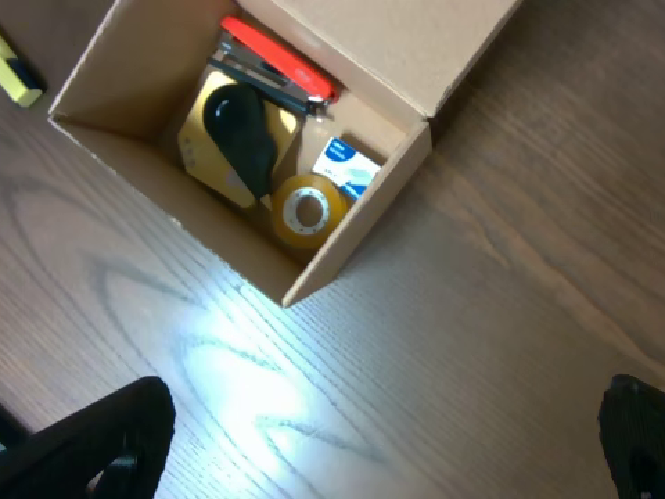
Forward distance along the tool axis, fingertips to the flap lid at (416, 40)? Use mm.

roughly 187 millimeters

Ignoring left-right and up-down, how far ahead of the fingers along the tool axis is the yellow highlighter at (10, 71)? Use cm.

roughly 31.9 centimeters

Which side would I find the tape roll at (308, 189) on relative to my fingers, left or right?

left

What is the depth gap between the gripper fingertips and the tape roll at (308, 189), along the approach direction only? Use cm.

roughly 25.0 centimeters

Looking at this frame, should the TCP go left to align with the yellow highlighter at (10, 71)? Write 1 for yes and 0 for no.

1

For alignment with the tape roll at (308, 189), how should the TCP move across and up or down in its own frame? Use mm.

55 millimeters to the left and 28 millimeters down

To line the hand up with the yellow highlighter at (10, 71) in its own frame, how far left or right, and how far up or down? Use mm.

306 millimeters to the left and 51 millimeters up

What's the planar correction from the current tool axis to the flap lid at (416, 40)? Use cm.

1.8 centimeters to the right and 7.2 centimeters up

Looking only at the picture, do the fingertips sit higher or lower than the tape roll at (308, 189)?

lower

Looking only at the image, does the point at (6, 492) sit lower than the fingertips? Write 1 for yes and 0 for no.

1

